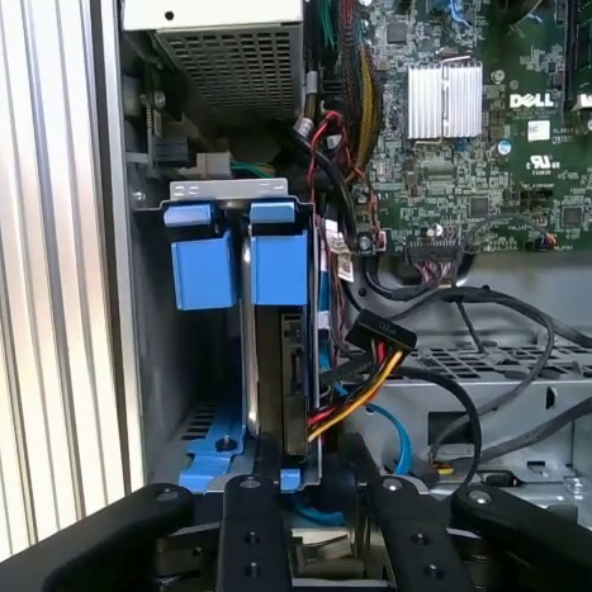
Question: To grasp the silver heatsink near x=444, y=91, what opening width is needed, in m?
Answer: The silver heatsink near x=444, y=91: about 0.045 m.

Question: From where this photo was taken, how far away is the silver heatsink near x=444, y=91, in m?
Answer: That's 0.303 m.

